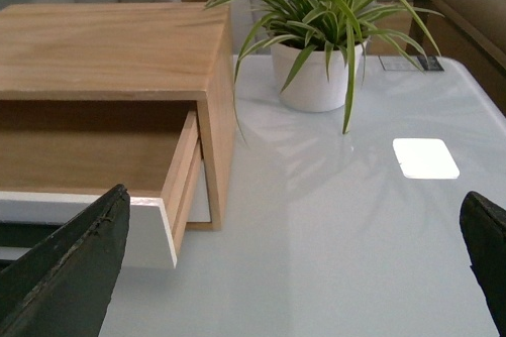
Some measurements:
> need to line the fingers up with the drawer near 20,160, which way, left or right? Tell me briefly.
Easy: left.
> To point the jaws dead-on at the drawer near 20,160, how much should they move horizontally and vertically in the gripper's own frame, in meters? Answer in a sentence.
Go 0.271 metres left and 0.193 metres down.
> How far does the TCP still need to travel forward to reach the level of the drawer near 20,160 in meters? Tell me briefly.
Approximately 0.272 metres.
